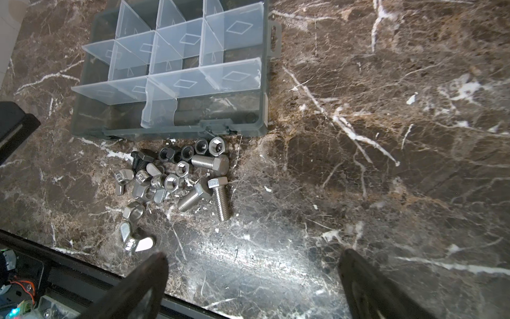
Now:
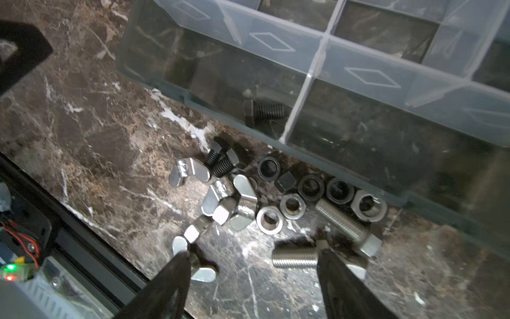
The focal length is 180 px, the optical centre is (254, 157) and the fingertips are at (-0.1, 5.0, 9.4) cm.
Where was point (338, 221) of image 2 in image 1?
[201, 162]
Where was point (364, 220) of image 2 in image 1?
[217, 155]
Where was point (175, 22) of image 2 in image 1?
[105, 103]
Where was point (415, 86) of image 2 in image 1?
[198, 78]
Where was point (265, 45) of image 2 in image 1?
[142, 92]
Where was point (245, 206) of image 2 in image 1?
[154, 180]
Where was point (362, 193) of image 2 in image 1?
[211, 141]
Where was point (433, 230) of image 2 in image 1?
[259, 145]
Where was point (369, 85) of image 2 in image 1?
[191, 88]
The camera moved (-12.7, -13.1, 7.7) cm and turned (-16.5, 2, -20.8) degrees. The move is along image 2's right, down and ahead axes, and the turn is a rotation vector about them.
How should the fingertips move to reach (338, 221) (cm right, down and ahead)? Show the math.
In image 1: (201, 162)
Lens distortion: small
Corrected for the turn = (201, 162) rotated by (16.5, -2, 20.8) degrees = (203, 88)
Shift in x = 203 - 338 = -135 px
Pixels from centre = 203 - 254 = -51 px
Depth = (focal length × move right - pixels from centre × move ahead) / shift = (180 × (-12.7) - (-51) × 7.7) / (-135) = (-2286 - (-392.7)) / (-135) = -1893.3 / (-135) = 14.0 cm
Right of the camera ≈ 6.6 cm
Down from the camera ≈ 4.7 cm
From the fingertips = (right, down, depth) - fingertips = (6.6, 4.7, 14.0) - (-0.1, 5.0, 9.4) = (6.7, -0.3, 4.6) cm
Is that point where the fingertips would close? no
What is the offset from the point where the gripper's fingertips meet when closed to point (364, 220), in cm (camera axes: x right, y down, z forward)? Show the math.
In image 1: (217, 155)
Lens distortion: small
Corrected for the turn = (217, 155) rotated by (16.5, -2, 20.8) degrees = (221, 87)
Shift in x = 221 - 364 = -143 px
Pixels from centre = 221 - 254 = -33 px
Depth = (focal length × move right - pixels from centre × move ahead) / shift = (180 × (-12.7) - (-33) × 7.7) / (-143) = (-2286 - (-254.1)) / (-143) = -2031.9 / (-143) = 14.2 cm
Right of the camera ≈ 8.6 cm
Down from the camera ≈ 4.7 cm
From the fingertips = (right, down, depth) - fingertips = (8.6, 4.7, 14.2) - (-0.1, 5.0, 9.4) = (8.7, -0.3, 4.8) cm
Is that point where the fingertips would close? no
